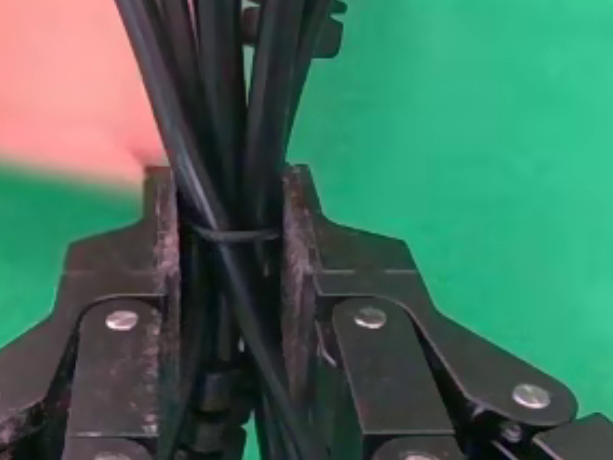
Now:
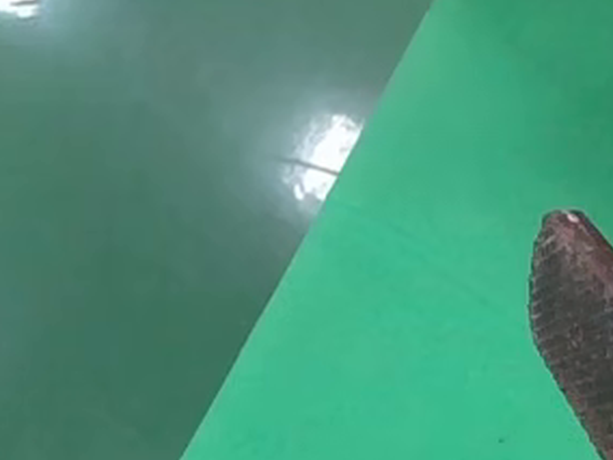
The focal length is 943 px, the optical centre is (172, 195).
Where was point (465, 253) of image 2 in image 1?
out of view
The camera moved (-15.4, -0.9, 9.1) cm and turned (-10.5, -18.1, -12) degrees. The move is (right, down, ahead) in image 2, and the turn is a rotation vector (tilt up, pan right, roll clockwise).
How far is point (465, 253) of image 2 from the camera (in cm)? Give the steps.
In image 1: out of view, so can't triangulate
Depth by eye ≈ 33.3 cm
